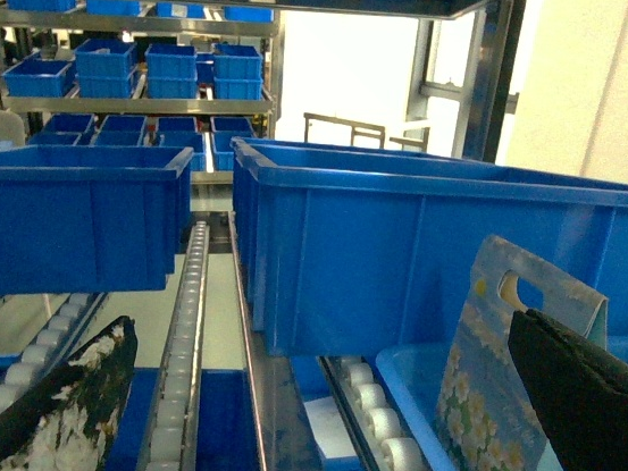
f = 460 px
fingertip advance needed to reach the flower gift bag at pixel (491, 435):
9.7 cm
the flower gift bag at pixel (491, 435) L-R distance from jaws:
Right by 11.2 cm
